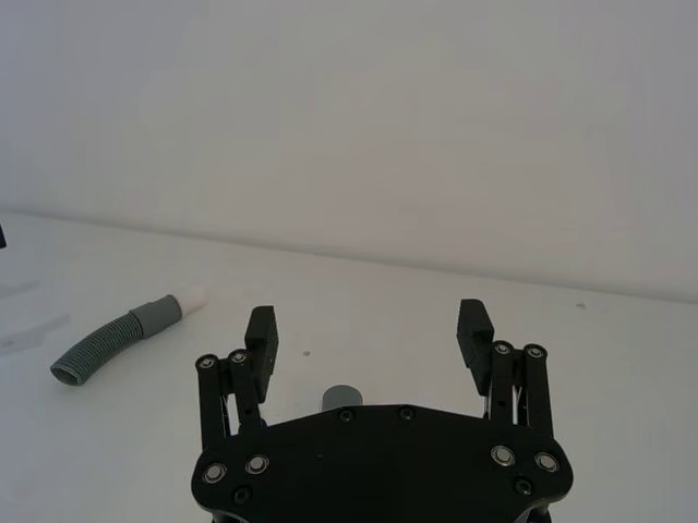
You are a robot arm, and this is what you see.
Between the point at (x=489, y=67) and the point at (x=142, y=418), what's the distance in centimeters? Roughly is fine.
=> 39 cm
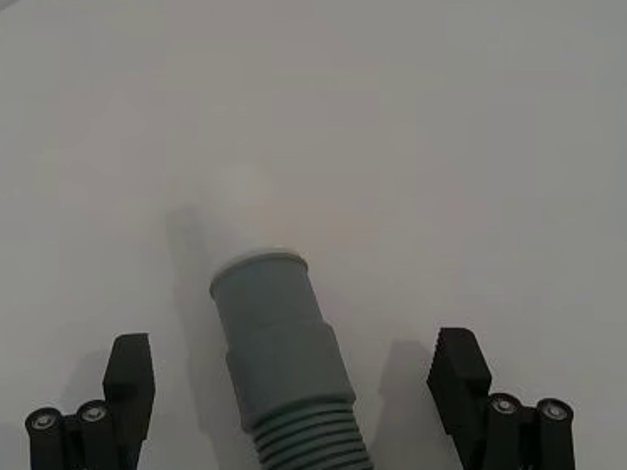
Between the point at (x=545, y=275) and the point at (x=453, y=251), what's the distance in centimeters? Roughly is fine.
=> 2 cm
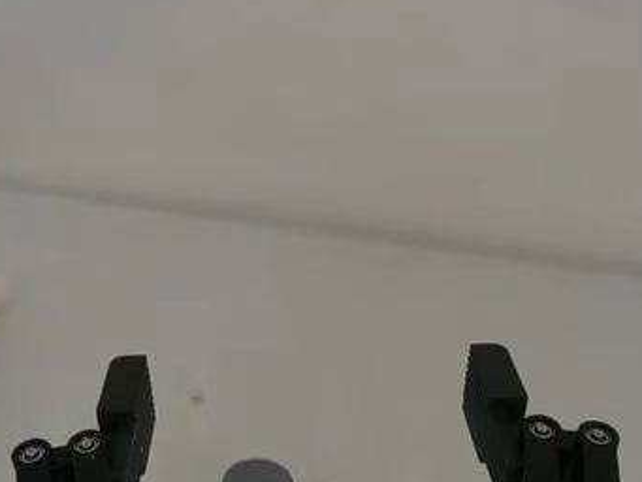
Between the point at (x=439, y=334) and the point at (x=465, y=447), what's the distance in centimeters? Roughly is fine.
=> 7 cm
